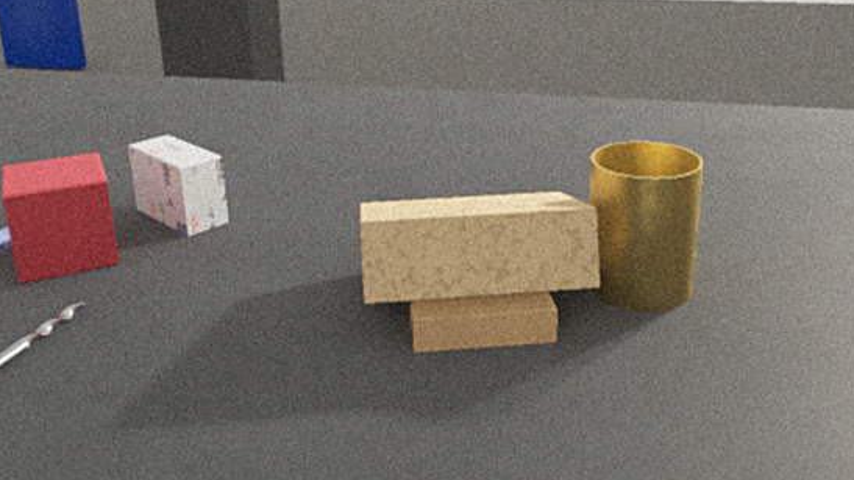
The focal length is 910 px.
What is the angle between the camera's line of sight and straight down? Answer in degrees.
65 degrees
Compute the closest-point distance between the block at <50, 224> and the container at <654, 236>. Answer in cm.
26.6 cm
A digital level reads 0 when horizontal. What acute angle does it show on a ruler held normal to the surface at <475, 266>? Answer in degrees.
16 degrees
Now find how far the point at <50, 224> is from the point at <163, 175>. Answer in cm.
7.9 cm
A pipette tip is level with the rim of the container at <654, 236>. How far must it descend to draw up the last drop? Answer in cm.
6.8 cm
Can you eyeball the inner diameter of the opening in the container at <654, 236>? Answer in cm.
5.4 cm
